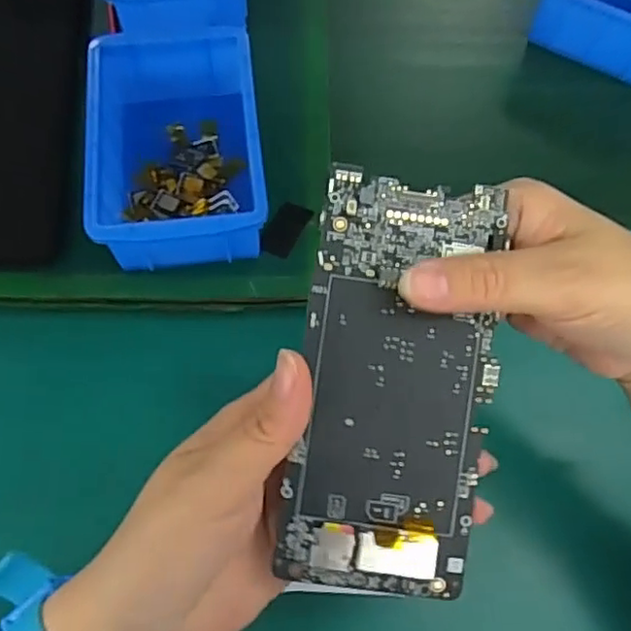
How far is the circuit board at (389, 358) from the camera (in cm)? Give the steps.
Opposite edges: (434, 187), (374, 596)
Real span ≈ 15.6 cm
Apparent span = sqrt((434 - 374)^2 + (596 - 187)^2) = 413 px
Focal length ≈ 640 px
Depth = focal length * real span / apparent span = 640 * 15.6 / 413 = 24.2 cm
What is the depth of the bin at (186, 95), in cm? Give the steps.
Opposite edges: (175, 37), (175, 266)
Real span ≈ 14.2 cm
Apparent span = 266 - 37 = 229 px
Depth = focal length * real span / apparent span = 640 * 14.2 / 229 = 39.7 cm
